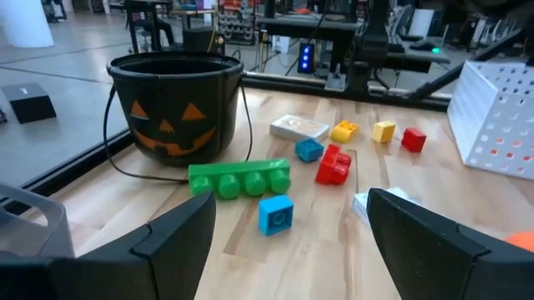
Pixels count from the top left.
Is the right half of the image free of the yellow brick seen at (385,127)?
no
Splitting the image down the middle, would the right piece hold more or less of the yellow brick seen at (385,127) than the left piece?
more
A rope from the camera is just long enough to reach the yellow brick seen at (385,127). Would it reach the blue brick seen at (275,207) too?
yes
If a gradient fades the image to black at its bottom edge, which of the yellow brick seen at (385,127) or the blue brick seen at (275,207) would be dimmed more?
the blue brick
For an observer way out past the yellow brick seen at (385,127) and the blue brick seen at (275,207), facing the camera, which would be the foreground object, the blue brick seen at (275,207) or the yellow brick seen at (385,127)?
the yellow brick
